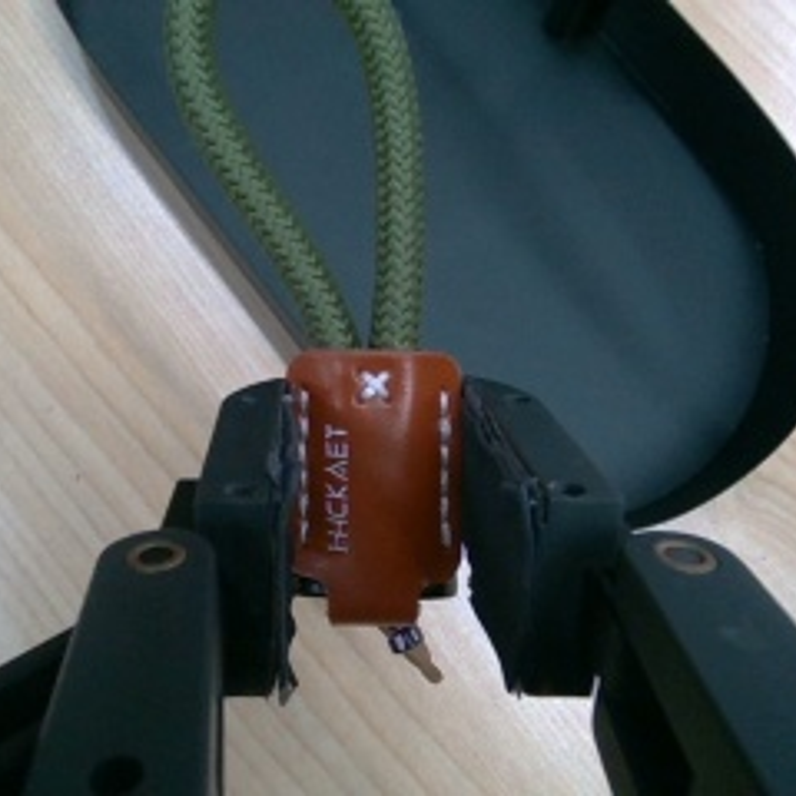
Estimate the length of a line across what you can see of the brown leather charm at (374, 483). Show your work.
Real size ≈ 3.5 cm
Opposite edges: (374, 353), (374, 621)
Size in the image = 621 − 353 = 268 px
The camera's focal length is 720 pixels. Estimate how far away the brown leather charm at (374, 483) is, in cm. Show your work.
Depth = focal length × real size / size in the image = 720 × 3.5 / 268 = 9.4 cm
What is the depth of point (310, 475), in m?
0.09
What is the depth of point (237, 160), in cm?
9.6
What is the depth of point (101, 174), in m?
0.24
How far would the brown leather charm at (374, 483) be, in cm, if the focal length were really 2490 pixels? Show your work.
Depth = focal length × real size / size in the image = 2490 × 3.5 / 268 = 32.5 cm
